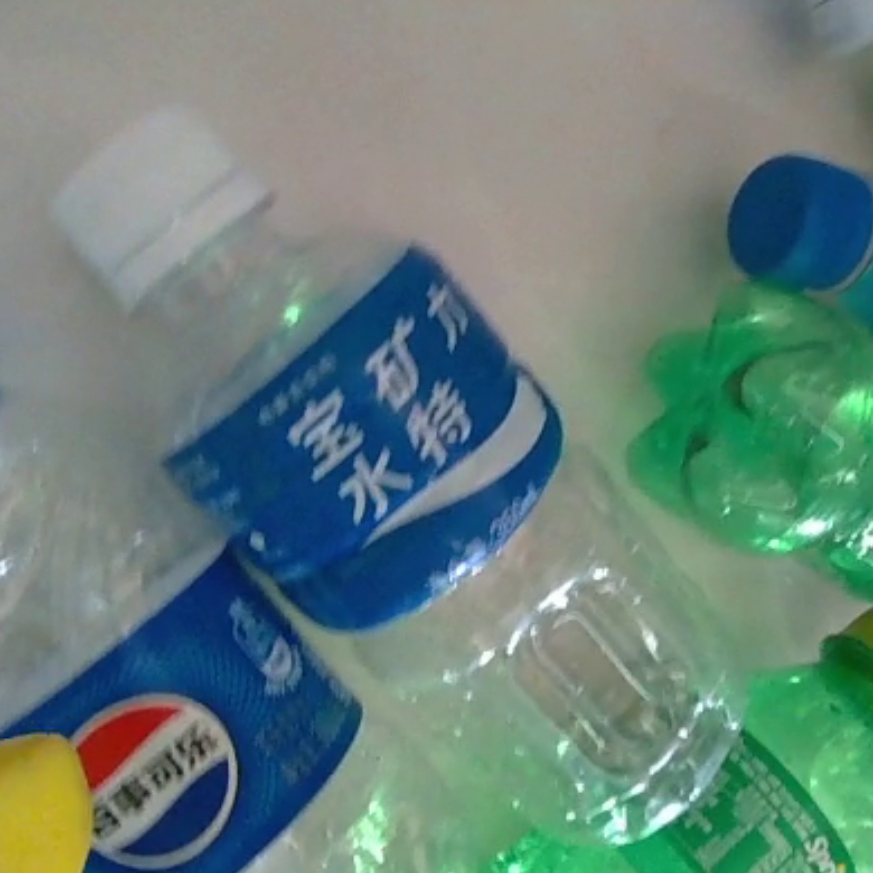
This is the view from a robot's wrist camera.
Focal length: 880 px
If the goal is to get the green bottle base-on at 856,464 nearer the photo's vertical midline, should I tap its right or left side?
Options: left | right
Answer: right
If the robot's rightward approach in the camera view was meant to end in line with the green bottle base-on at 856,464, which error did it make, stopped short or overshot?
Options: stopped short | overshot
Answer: stopped short
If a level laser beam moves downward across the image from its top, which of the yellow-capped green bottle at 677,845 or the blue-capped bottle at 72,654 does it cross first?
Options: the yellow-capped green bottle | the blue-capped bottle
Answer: the blue-capped bottle
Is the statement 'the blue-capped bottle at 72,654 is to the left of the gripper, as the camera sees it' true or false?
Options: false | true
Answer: true
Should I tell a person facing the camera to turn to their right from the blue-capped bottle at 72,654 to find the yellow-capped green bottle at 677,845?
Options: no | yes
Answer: no
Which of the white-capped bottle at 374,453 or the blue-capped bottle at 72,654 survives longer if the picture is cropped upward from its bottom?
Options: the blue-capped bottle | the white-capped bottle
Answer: the white-capped bottle
